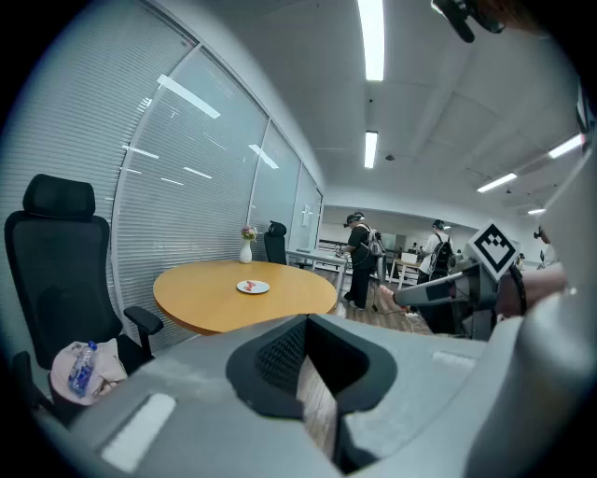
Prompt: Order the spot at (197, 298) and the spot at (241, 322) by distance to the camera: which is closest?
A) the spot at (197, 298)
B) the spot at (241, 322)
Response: B) the spot at (241, 322)

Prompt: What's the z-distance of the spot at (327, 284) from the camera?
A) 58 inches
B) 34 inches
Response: B) 34 inches

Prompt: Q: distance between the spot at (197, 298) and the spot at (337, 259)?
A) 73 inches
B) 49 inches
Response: A) 73 inches

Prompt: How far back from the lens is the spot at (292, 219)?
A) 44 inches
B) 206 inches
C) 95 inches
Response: C) 95 inches

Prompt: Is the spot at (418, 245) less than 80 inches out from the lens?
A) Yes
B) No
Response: B) No

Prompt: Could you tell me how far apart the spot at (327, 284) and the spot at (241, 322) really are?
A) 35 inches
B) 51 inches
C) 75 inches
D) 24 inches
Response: D) 24 inches

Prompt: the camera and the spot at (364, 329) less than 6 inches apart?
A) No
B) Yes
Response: B) Yes

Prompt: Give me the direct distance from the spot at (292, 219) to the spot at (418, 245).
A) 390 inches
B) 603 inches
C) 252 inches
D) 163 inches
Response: D) 163 inches

